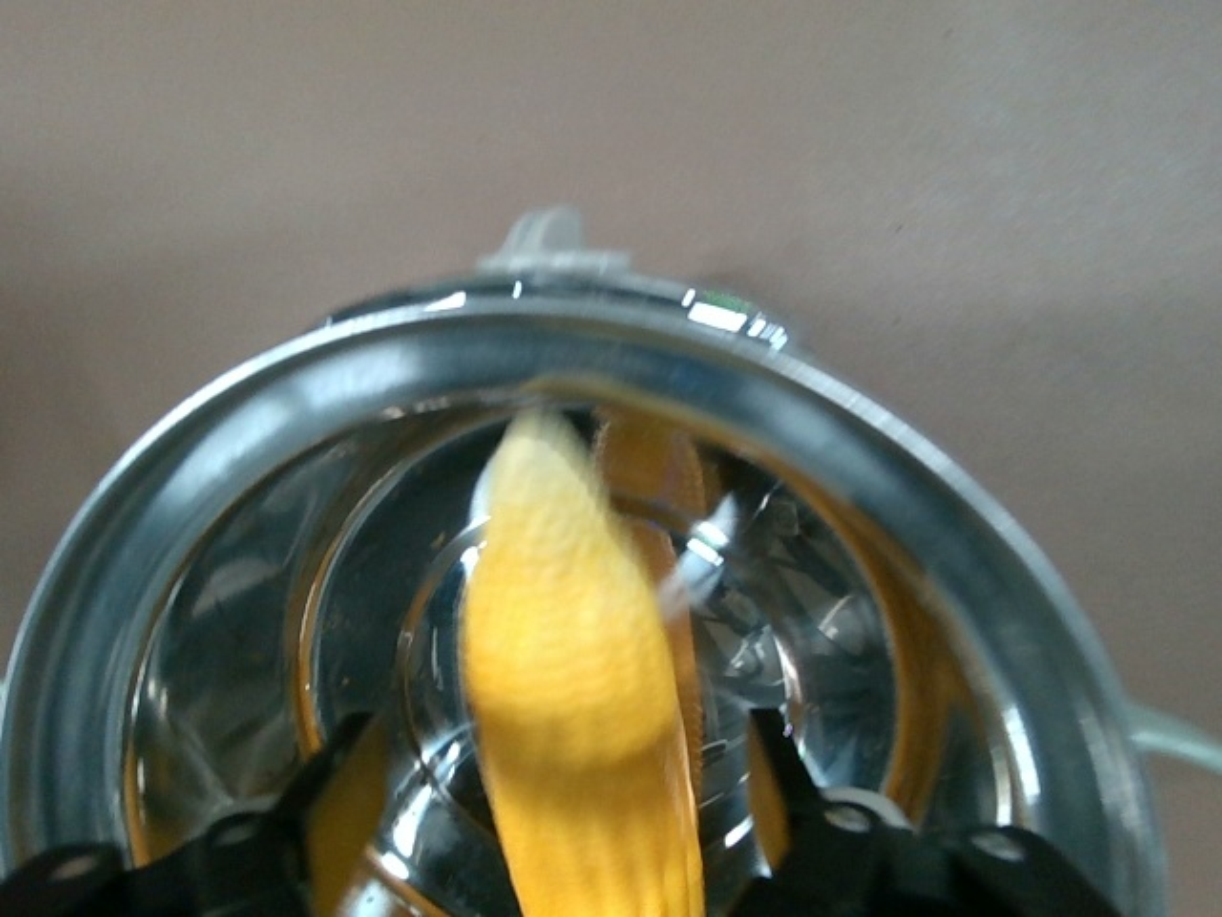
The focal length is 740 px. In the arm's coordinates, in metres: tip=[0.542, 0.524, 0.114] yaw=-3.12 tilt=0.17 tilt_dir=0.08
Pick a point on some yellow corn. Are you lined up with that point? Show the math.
Yellow corn: at (573, 669)
Spot straight below the gripper: (573, 716)
Error right in the picture ~ 0.000 m
Error up in the picture ~ 0.012 m
Picture right, in the arm's axes = (cos(yaw), sin(yaw)) = (cos(-3.12), sin(-3.12)) = (-1.000, -0.022)
Picture up, in the arm's axes = (-sin(yaw), cos(yaw)) = (0.022, -1.000)
Move = error right * picture right + error up * picture up = 0.000 * (-1.000, -0.022) + 0.012 * (0.022, -1.000) = (0.000, -0.012) m
Goal = tip + move = (0.542, 0.524) + (0.000, -0.012) = (0.542, 0.512) m
Distance to move = sqrt(0.000**2 + (-0.012)**2) = 0.012 m
Lined up (within 0.02 m)? 0.012 < 0.02, so yes
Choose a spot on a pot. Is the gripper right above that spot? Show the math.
Pot: at (249, 411)
Spot straight below the gripper: (573, 716)
Error right in the picture ~ -0.059 m
Error up in the picture ~ 0.072 m
Picture right, in the arm's axes = (cos(yaw), sin(yaw)) = (cos(-3.12), sin(-3.12)) = (-1.000, -0.022)
Picture up, in the arm's axes = (-sin(yaw), cos(yaw)) = (0.022, -1.000)
Move = error right * picture right + error up * picture up = -0.059 * (-1.000, -0.022) + 0.072 * (0.022, -1.000) = (0.061, -0.071) m
Goal = tip + move = (0.542, 0.524) + (0.061, -0.071) = (0.603, 0.453) m
Distance to move = sqrt(0.061**2 + (-0.071)**2) = 0.094 m
Lined up (within 0.02 m)? 0.094 >= 0.02, so no
